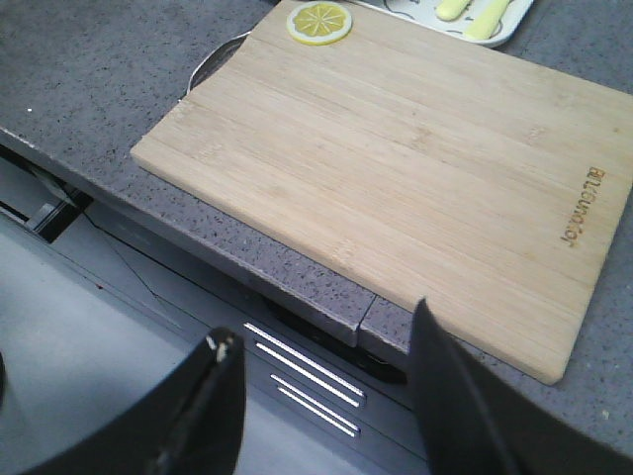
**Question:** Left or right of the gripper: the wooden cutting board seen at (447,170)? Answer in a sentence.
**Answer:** Pretty sure it's right.

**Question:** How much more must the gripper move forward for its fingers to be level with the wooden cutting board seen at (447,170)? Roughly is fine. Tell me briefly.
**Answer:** About 24 centimetres along the axis.

